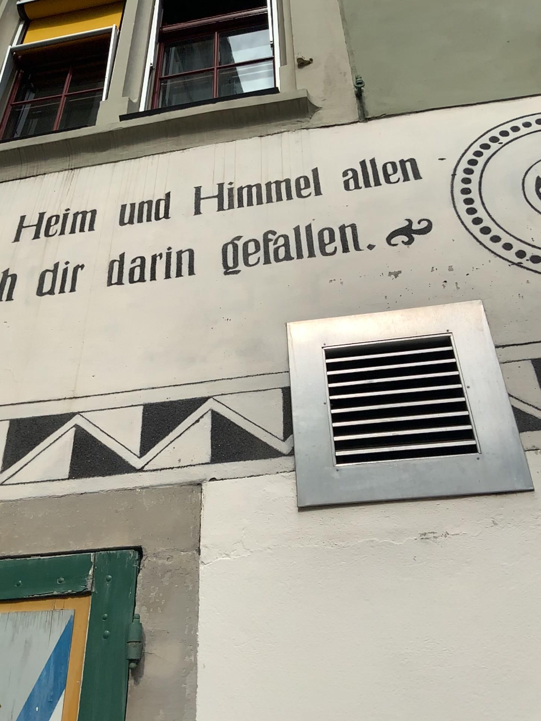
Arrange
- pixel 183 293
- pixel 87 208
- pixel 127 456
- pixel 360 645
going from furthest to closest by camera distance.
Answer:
pixel 87 208, pixel 183 293, pixel 127 456, pixel 360 645

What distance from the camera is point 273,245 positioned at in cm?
195

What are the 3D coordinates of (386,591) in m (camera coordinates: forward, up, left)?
(1.36, -0.54, -0.26)

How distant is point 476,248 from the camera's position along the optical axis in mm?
1810

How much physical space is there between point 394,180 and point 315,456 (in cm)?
102

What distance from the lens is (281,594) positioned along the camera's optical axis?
1401mm

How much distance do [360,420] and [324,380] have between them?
156 millimetres

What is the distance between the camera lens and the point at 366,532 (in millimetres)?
1434

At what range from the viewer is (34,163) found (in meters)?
2.41

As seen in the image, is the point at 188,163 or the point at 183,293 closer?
the point at 183,293

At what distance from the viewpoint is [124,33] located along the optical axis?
2.87 m

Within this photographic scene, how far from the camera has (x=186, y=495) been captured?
5.18 ft

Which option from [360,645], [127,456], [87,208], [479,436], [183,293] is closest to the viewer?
[360,645]

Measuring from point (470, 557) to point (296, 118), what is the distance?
1.67 m

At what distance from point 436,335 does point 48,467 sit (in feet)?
3.80

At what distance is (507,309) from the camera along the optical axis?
5.56ft

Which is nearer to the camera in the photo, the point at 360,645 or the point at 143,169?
the point at 360,645

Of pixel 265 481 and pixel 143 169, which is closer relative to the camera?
pixel 265 481

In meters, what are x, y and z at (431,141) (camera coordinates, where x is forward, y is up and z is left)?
(2.09, 0.74, -0.56)

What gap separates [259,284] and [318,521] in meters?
0.77

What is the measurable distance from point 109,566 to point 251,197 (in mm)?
1270

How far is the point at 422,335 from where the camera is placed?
1.71 meters

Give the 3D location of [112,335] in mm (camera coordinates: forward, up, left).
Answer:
(1887, 56, 491)
